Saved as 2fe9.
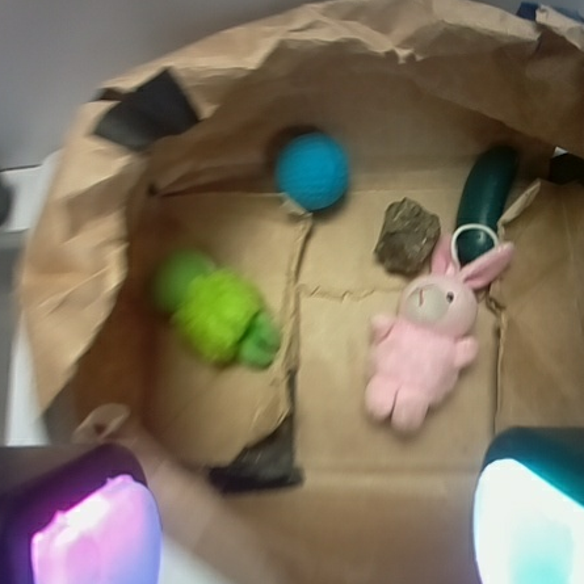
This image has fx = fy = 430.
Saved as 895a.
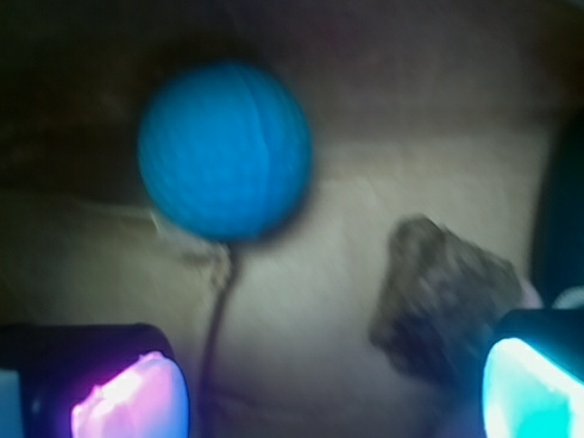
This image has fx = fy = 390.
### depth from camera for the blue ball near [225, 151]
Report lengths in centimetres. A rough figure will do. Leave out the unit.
8

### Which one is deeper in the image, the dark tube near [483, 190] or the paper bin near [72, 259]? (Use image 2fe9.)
dark tube

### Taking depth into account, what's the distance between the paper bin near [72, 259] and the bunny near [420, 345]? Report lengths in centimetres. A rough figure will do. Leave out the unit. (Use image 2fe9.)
15

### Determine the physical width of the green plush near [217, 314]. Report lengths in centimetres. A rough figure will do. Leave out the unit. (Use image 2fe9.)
5

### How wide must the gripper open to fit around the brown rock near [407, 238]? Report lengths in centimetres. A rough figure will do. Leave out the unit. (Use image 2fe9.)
3

